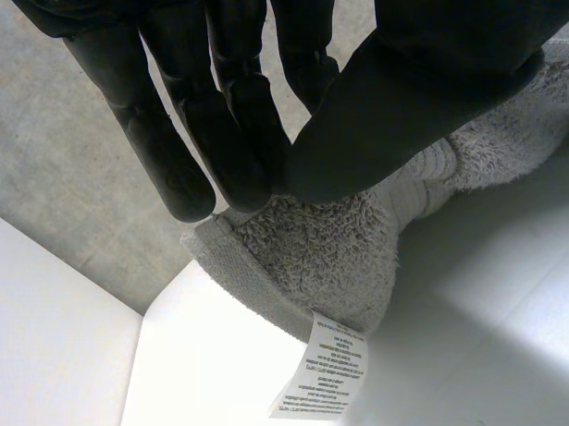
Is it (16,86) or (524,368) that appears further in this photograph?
(16,86)

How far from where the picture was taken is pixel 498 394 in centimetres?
14.7

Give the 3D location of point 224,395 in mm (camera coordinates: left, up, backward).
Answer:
(51, -156, -306)

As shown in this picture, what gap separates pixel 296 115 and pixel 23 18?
44.4 centimetres

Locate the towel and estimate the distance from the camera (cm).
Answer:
(332, 251), 17.7 cm

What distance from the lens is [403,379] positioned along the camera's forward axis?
0.594 feet

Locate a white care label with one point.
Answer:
(328, 366)

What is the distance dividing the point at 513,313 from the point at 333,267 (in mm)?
85

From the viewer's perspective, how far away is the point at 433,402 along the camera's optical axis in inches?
6.42

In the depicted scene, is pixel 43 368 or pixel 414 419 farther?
pixel 43 368

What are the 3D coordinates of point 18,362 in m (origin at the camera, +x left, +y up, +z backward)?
(0.300, -0.169, -0.406)

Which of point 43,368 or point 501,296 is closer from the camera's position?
point 501,296

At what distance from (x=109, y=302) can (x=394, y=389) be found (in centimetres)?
57.5

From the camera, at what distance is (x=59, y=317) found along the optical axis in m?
0.508

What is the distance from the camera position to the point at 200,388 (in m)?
0.345

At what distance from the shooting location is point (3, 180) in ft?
1.908

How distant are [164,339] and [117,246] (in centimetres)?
22.5

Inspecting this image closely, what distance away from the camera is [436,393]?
16.5 cm

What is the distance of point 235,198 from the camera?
121 millimetres
